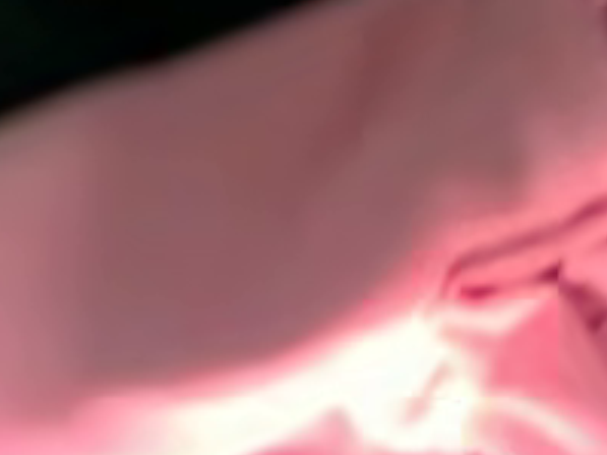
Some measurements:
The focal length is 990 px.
The depth of point <163, 389> is 5.4 in.
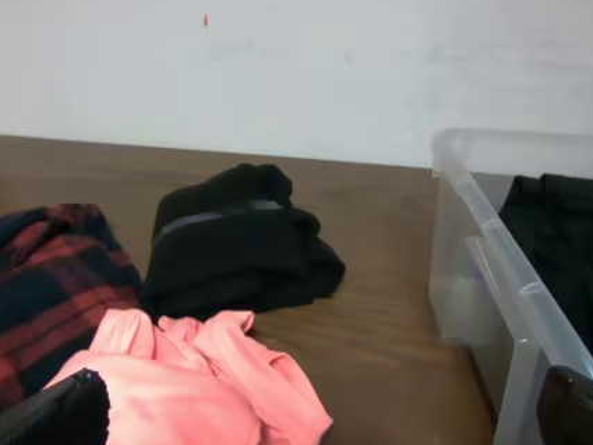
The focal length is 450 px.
The depth of point <356, 297> is 14.7 in.
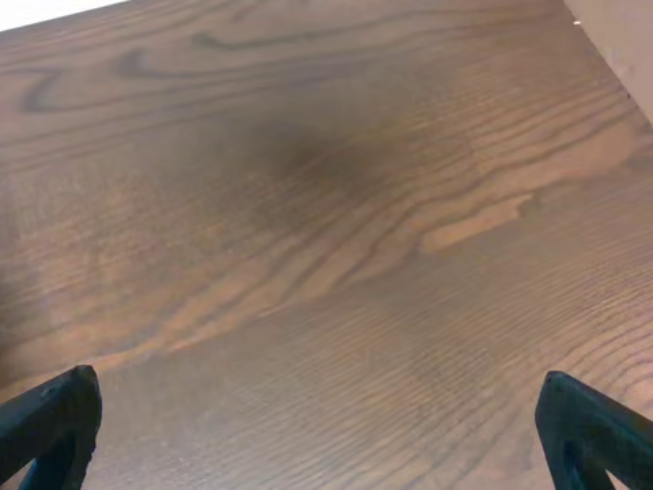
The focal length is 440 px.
The depth of point <354, 25> is 18.2 in.
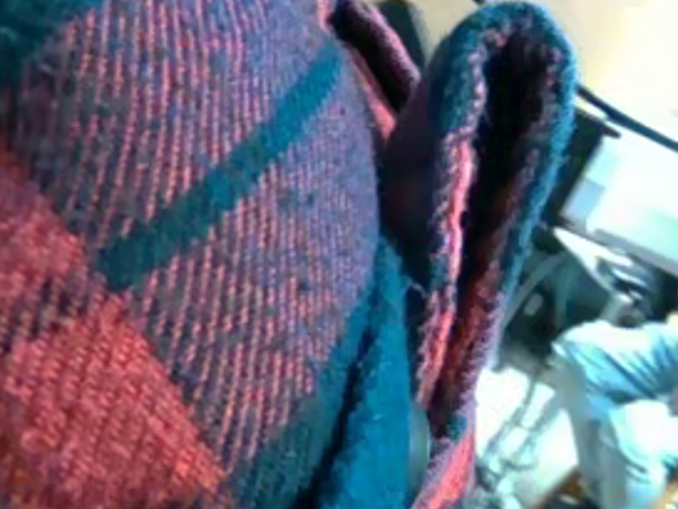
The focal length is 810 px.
The depth of point <656, 204> is 17.5 in.
